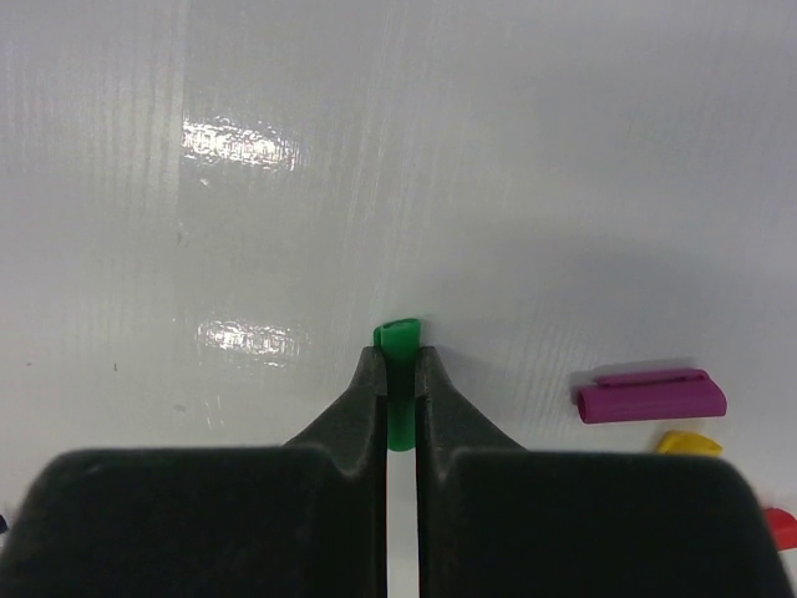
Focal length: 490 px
<question>To grasp the magenta cap at 674,393, what opening width is needed?</question>
<answer>1.4 cm</answer>
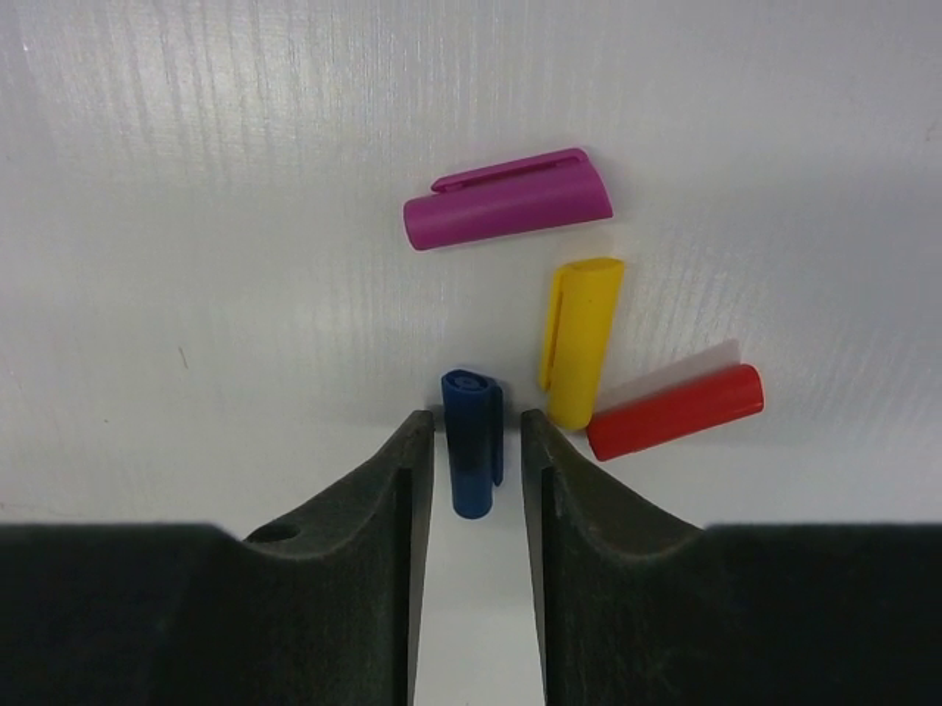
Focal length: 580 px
<question>To grasp the red cap at 727,396, what opening width is needed?</question>
<answer>1.1 cm</answer>
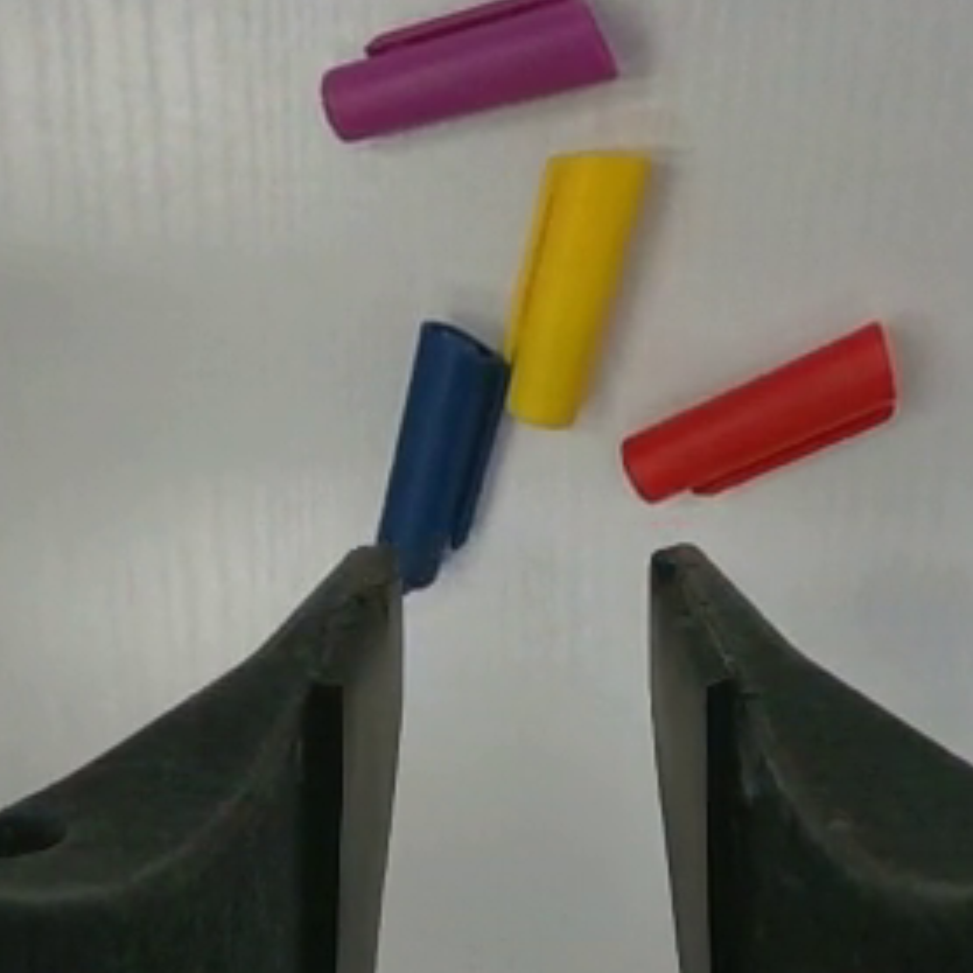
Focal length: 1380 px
<question>To grasp the blue cap at 453,411, what opening width is needed?</question>
<answer>1.3 cm</answer>
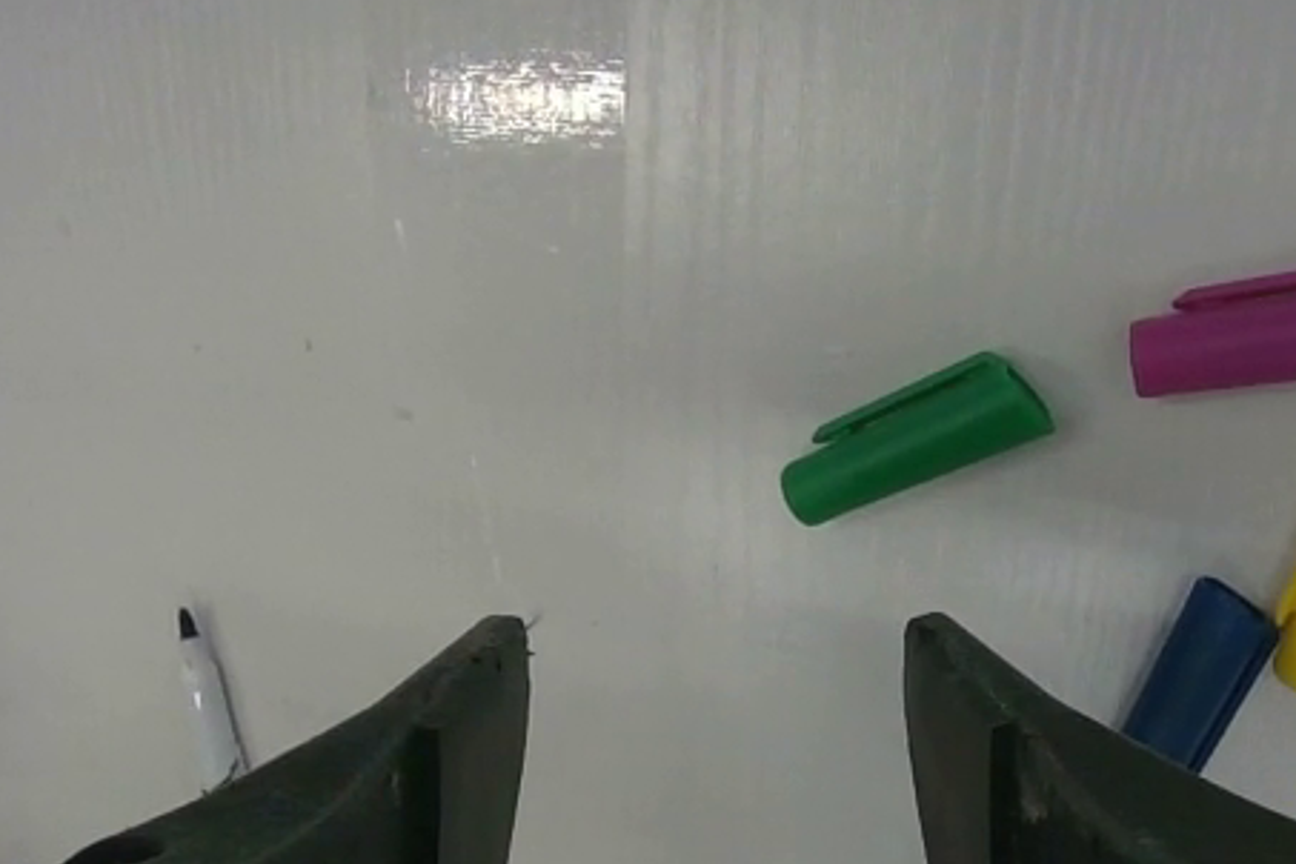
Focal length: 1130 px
<question>To grasp the green cap at 974,410, what opening width is needed?</question>
<answer>1.4 cm</answer>
